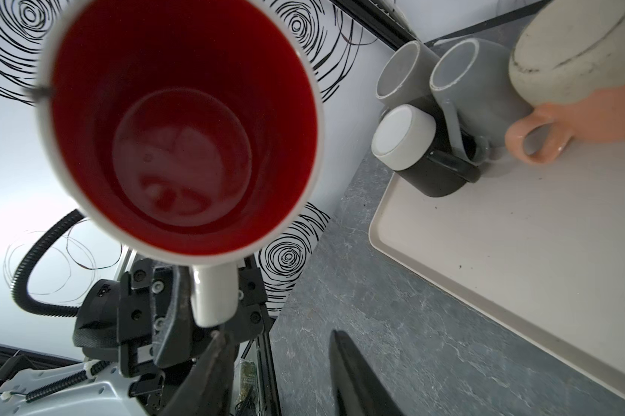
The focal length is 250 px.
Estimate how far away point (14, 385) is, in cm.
28.2
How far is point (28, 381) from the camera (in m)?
0.28
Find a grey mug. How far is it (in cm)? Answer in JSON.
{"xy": [482, 104], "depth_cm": 25.6}
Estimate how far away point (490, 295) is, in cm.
24.6
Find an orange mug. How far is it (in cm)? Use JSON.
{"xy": [579, 64], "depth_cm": 17.1}
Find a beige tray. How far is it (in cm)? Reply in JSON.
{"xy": [532, 244], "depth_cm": 23.2}
